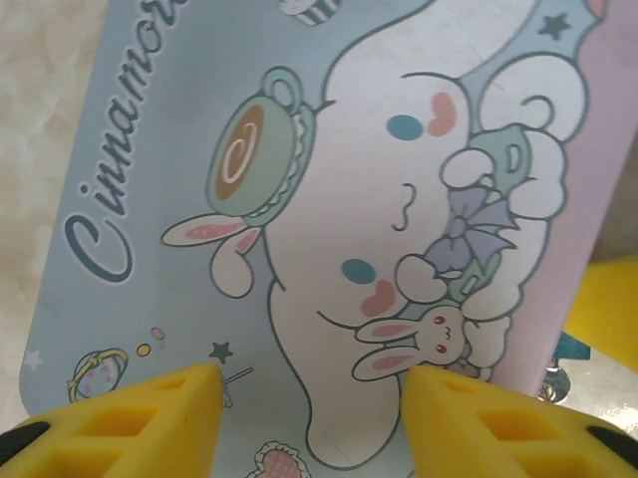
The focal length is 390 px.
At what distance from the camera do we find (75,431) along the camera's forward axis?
62 mm

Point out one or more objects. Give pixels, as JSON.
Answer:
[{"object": "box lid", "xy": [329, 199]}]

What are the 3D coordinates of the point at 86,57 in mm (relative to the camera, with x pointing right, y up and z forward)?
(-106, 87, 181)

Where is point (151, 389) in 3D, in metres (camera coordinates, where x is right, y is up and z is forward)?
(-0.032, -0.029, 0.076)

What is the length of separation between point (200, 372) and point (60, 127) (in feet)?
0.537

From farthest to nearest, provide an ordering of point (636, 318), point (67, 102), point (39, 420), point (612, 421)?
point (67, 102)
point (612, 421)
point (636, 318)
point (39, 420)

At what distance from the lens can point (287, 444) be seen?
0.101 metres

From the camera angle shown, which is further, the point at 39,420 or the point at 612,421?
the point at 612,421

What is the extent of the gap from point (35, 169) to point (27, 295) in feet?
0.206

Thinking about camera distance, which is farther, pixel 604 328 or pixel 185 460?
pixel 604 328

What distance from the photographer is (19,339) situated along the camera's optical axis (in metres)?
0.197

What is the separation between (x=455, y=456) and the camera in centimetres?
6.6

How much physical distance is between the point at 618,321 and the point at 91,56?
0.744 ft

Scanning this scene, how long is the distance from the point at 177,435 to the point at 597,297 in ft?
0.366

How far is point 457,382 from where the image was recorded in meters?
0.081

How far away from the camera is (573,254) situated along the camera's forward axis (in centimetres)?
8.4

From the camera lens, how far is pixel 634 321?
97mm

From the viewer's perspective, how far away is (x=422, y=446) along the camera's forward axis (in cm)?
8.3
